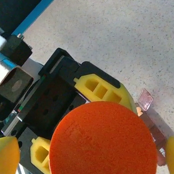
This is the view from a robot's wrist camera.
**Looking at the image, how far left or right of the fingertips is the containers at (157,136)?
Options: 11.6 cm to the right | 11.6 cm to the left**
11.6 cm to the right

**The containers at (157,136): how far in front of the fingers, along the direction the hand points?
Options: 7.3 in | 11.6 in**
7.3 in

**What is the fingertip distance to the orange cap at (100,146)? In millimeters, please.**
10 mm

